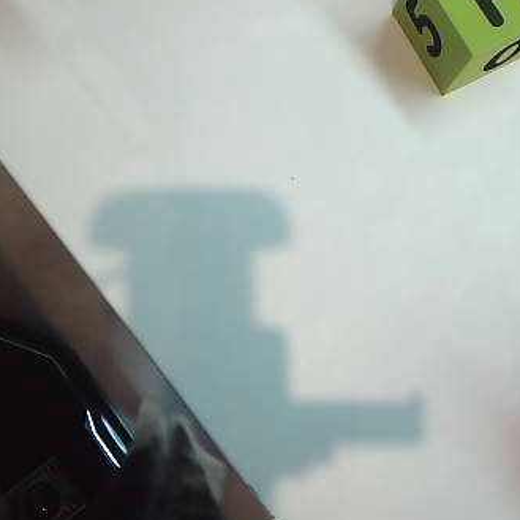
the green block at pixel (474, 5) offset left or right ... 4.3 in to the right
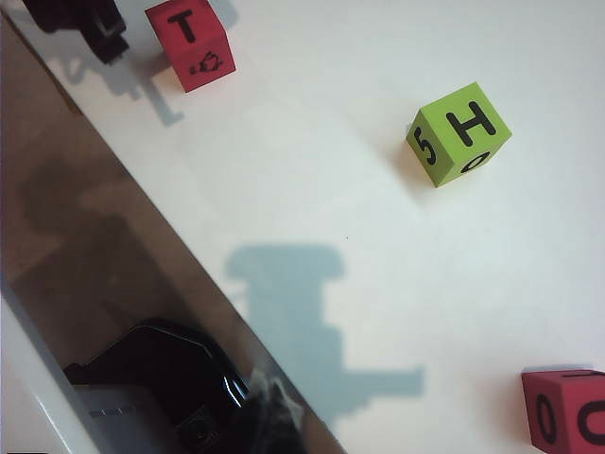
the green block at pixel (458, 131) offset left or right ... 4.5 in to the right
